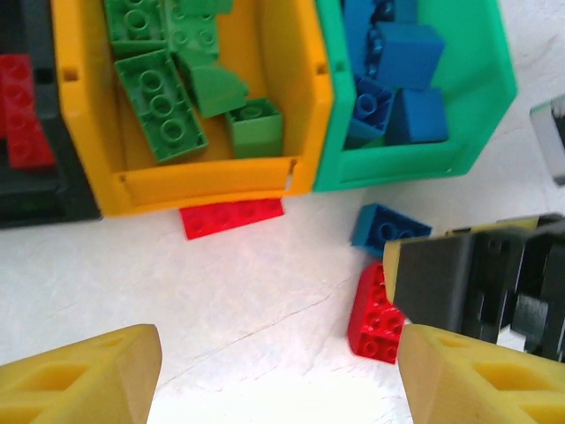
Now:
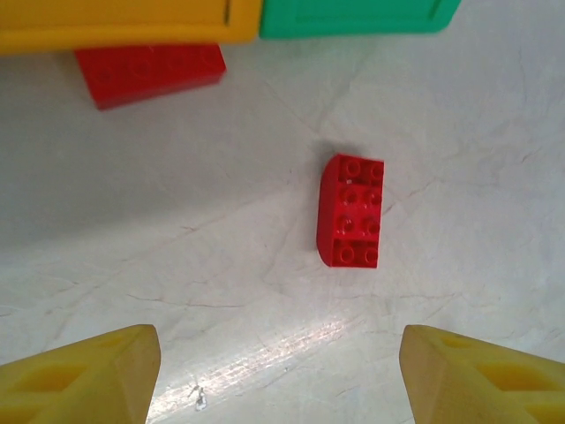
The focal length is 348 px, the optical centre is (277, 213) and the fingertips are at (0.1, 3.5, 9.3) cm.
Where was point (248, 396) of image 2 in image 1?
out of view
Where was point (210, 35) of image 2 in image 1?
[274, 195]
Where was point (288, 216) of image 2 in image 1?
[326, 325]
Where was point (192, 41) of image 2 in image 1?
[261, 198]
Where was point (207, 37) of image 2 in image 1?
[271, 196]
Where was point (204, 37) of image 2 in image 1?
[270, 197]
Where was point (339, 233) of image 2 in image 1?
[367, 328]
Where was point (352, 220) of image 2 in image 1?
[380, 319]
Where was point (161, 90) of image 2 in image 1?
[234, 228]
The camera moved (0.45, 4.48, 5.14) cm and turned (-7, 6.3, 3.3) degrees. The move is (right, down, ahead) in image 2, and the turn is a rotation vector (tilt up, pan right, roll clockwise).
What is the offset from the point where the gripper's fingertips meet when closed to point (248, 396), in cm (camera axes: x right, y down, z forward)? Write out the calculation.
Same point in image 1: out of view, so can't triangulate
Depth ≈ 19.5 cm
Right of the camera = (x - centre x) * depth / focal length = (248 - 277) * 19.5 / 348 = -1.6 cm
Down from the camera = (y - centre y) * depth / focal length = (396 - 213) * 19.5 / 348 = 10.3 cm
Offset = (right, down, depth) - fingertips = (-1.6, 10.3, 19.5) - (0.1, 3.5, 9.3) = (-1.7, 6.8, 10.2) cm
Between the fingers? no
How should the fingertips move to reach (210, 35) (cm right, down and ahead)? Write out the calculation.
Same point in image 1: (274, 195)
Lens distortion: small
Corrected for the turn = (274, 195) rotated by (7, -6.3, -3.3) degrees = (233, 153)
Disparity in y = 153 - 35 = 118 px
Pixels from centre = 153 - 213 = -60 px
Depth = (focal length * move down - pixels from centre * move ahead) / disparity = (348 * 4.48 - (-60) * 5.14) / 118 = (1559.04 - (-308.4)) / 118 = 1867.44 / 118 = 15.8 cm
Right of the camera = (x - centre x) * depth / focal length = (210 - 277) * 15.8 / 348 = -3.0 cm
Down from the camera = (y - centre y) * depth / focal length = (35 - 213) * 15.8 / 348 = -8.1 cm
Offset = (right, down, depth) - fingertips = (-3.0, -8.1, 15.8) - (0.1, 3.5, 9.3) = (-3.1, -11.6, 6.5) cm
Between the fingers? no
